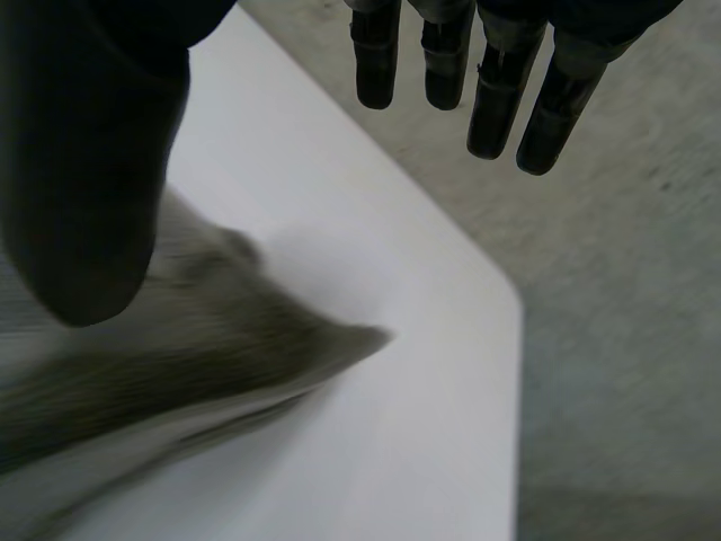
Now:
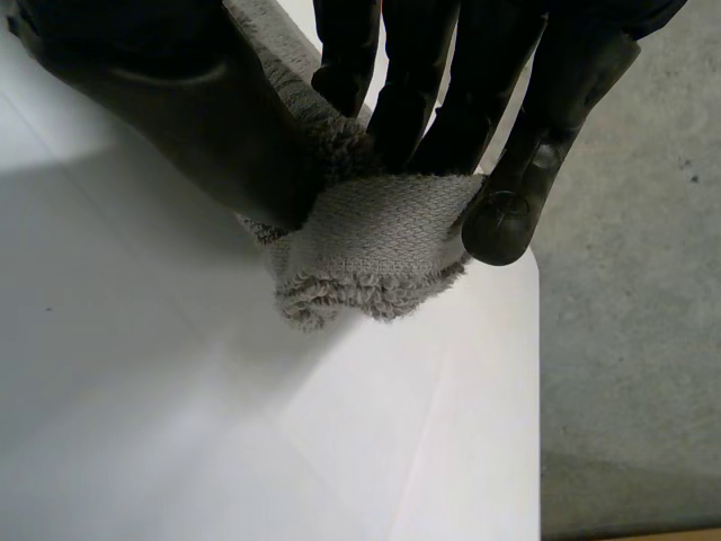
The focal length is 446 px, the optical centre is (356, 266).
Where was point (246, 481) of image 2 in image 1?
out of view
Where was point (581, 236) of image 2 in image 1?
[561, 261]
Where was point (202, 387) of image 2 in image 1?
out of view
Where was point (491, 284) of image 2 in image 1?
[446, 347]
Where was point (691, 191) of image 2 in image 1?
[663, 199]
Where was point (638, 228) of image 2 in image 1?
[618, 245]
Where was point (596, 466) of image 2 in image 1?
[637, 500]
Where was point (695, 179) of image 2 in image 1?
[666, 187]
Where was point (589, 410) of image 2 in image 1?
[614, 441]
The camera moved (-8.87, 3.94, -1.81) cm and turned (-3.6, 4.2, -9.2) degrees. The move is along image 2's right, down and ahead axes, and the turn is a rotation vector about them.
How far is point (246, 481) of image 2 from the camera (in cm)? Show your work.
Match in image 1: out of view, so can't triangulate
Estimated depth ≈ 13.6 cm
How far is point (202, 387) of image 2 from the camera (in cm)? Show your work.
Match in image 1: out of view, so can't triangulate
Estimated depth ≈ 13.8 cm
